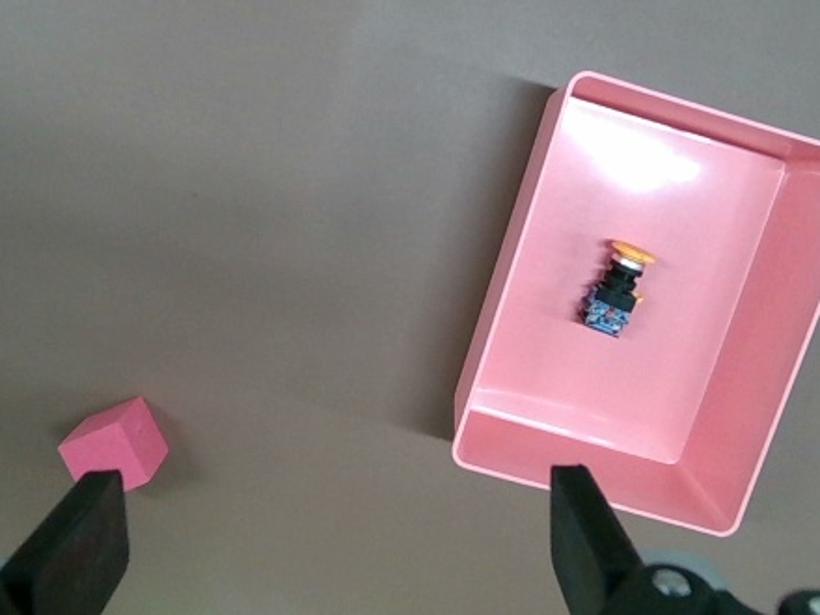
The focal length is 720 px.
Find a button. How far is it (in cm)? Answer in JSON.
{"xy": [617, 287], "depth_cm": 61.9}
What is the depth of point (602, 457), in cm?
64.4
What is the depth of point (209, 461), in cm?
67.4
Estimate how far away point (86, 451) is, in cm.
60.7
